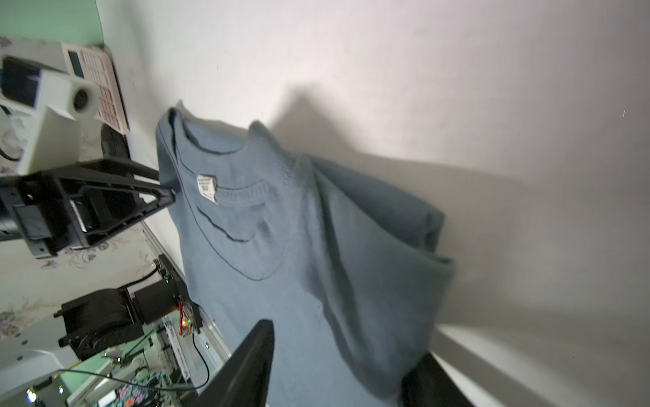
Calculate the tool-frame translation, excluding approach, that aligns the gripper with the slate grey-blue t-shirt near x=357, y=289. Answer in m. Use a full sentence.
The gripper is lined up with the slate grey-blue t-shirt once it moves 0.011 metres right and 0.025 metres up.
